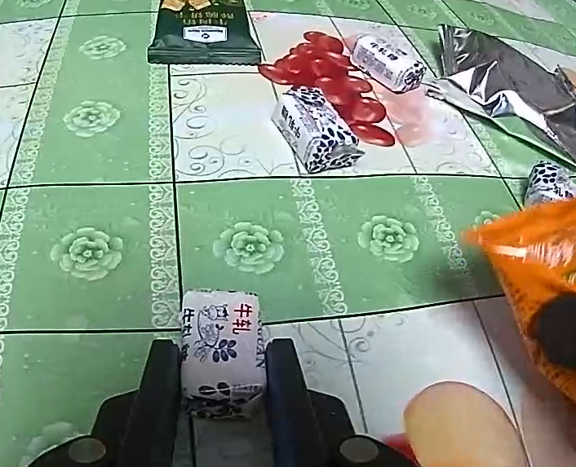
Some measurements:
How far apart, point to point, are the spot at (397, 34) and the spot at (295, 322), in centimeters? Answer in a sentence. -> The segment joining the spot at (397, 34) and the spot at (295, 322) has a length of 21.0 cm.
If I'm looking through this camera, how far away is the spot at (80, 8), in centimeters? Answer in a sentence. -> The spot at (80, 8) is at a depth of 24.8 cm.
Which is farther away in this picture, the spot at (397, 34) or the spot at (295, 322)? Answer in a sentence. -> Of the spot at (397, 34) and the spot at (295, 322), the camera is farther from the spot at (397, 34).
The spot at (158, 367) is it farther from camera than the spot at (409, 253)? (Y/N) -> N
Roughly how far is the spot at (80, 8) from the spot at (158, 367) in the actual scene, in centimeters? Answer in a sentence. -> The real-world distance between the spot at (80, 8) and the spot at (158, 367) is approximately 23.1 cm.
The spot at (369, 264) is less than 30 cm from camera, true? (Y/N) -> Y
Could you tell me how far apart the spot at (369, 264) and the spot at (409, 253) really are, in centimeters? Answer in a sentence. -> The distance separating the spot at (369, 264) and the spot at (409, 253) is roughly 1.7 cm.
